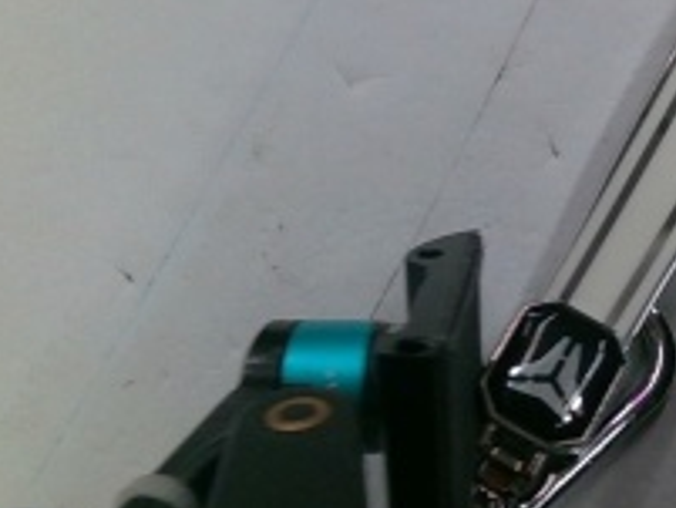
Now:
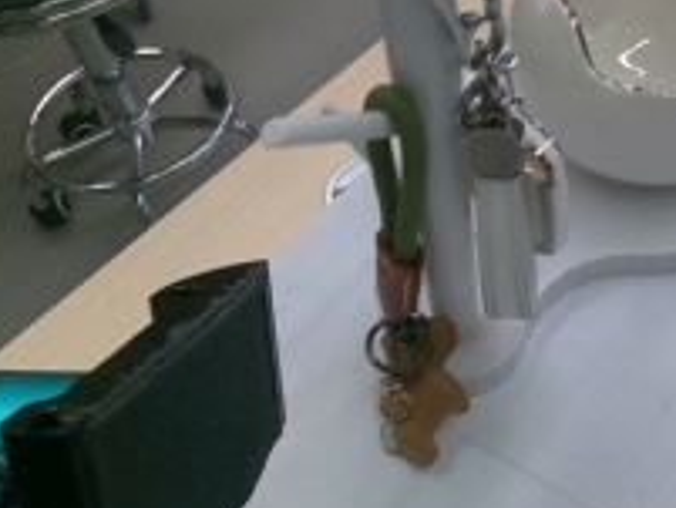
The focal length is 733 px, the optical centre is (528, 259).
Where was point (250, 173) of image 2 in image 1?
out of view
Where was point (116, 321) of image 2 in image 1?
out of view
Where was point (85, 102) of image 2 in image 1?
out of view
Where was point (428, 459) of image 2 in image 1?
out of view
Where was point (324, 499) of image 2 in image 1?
out of view
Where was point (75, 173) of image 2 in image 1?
out of view
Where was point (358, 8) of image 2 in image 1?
out of view
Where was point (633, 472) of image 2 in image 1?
out of view
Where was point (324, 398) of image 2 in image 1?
out of view
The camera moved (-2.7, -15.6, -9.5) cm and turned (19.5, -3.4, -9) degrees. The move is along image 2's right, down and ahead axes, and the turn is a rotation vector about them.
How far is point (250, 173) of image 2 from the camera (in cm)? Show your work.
In image 1: out of view, so can't triangulate
Depth by eye ≈ 40.7 cm
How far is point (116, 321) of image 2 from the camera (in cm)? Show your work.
In image 1: out of view, so can't triangulate
Depth by eye ≈ 34.8 cm
